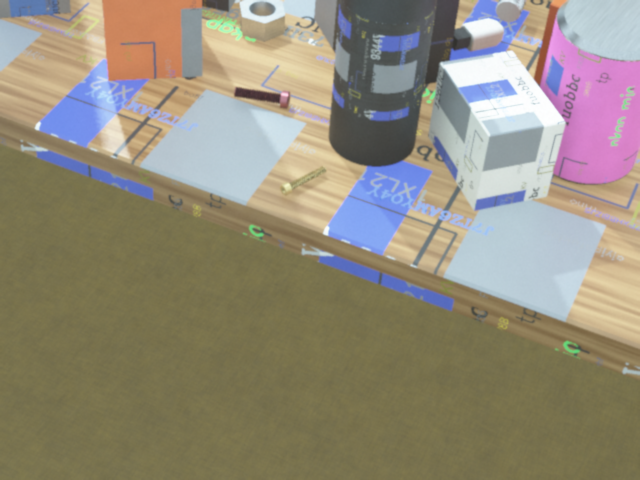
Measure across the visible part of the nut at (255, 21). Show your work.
Actual span ~ 3.3 cm
Endpoints: (239, 21), (284, 21)
Span in pixels = 284 - 239 = 45 px
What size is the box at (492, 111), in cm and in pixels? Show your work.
Actual span ~ 9.9 cm
Endpoints: (481, 56), (511, 203)
Span in pixels = sqrt((511 - 481)**2 + (203 - 56)**2) = 150 px
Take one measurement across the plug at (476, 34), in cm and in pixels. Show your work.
Actual span ~ 1.9 cm
Endpoints: (474, 22), (480, 48)
Span in pixels = sqrt((480 - 474)**2 + (48 - 22)**2) = 27 px
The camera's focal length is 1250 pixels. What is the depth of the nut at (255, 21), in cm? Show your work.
Distance from the camera = focal length * actual span / span in pixels = 1250 * 3.3 / 45 = 91.7 cm
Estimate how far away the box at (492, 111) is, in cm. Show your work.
Distance from the camera = focal length * actual span / span in pixels = 1250 * 9.9 / 150 = 82.5 cm
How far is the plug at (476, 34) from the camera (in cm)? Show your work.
Distance from the camera = focal length * actual span / span in pixels = 1250 * 1.9 / 27 = 88.0 cm
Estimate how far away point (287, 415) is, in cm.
170.0
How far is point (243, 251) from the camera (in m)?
1.918
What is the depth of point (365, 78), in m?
0.792
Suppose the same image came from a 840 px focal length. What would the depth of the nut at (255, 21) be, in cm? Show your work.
Distance from the camera = focal length * actual span / span in pixels = 840 * 3.3 / 45 = 61.6 cm
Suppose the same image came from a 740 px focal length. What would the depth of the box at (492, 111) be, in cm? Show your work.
Distance from the camera = focal length * actual span / span in pixels = 740 * 9.9 / 150 = 48.8 cm
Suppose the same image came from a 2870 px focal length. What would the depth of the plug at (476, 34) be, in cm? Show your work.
Distance from the camera = focal length * actual span / span in pixels = 2870 * 1.9 / 27 = 202.0 cm
